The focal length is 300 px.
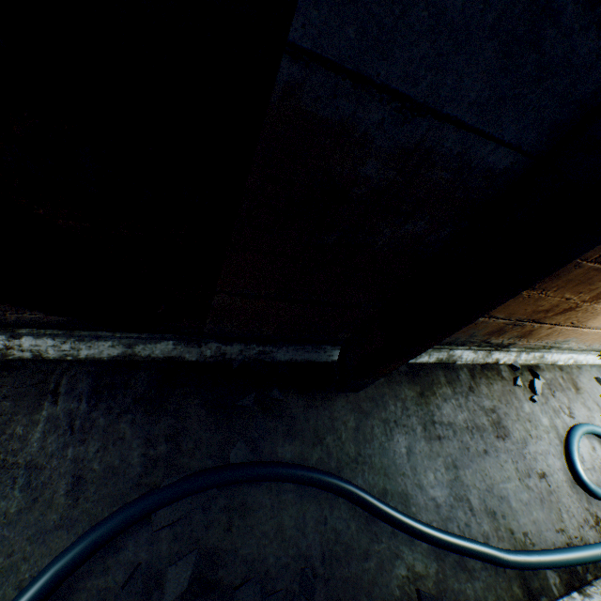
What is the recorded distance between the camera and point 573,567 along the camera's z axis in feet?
6.58

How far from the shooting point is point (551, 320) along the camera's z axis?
2381 millimetres

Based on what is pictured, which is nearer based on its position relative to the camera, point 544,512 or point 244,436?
point 244,436

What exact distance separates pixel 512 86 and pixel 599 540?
317 centimetres

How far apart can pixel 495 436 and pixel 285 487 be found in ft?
5.90

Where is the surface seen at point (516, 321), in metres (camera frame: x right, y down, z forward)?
(1.64, 0.16, 2.28)

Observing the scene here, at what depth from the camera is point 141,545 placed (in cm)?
129

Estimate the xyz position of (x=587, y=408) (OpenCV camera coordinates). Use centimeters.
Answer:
(292, 109, 306)

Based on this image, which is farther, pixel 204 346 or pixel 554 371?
pixel 554 371

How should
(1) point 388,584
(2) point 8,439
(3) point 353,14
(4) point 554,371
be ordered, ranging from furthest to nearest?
1. (4) point 554,371
2. (1) point 388,584
3. (2) point 8,439
4. (3) point 353,14

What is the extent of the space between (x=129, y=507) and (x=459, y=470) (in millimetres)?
2027

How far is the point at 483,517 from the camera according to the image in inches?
77.1

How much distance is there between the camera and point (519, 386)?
9.27 feet

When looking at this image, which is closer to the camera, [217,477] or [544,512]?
[217,477]

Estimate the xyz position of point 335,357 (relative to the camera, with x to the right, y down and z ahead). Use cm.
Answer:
(25, 40, 214)

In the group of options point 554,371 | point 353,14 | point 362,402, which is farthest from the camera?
point 554,371

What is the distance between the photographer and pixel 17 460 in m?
1.29

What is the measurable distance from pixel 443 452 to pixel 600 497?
1.42m

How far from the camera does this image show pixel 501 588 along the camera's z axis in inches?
69.2

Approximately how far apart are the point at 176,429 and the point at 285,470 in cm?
61

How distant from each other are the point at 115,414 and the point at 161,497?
471 millimetres

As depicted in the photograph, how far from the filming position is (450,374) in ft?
8.46

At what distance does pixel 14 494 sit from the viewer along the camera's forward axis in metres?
1.23
